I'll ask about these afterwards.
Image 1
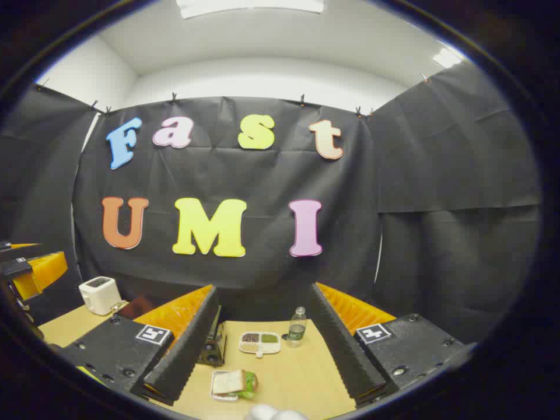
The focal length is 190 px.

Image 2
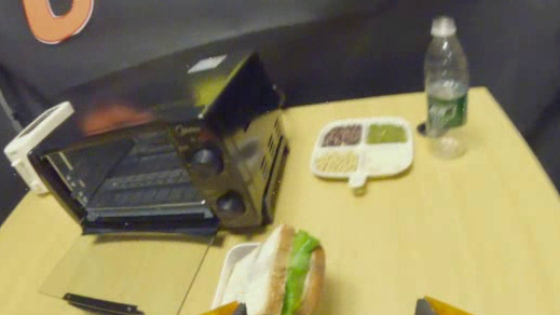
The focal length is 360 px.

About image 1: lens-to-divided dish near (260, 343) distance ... 54cm
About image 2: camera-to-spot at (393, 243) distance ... 37cm
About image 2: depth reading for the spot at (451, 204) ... 39cm
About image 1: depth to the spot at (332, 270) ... 88cm
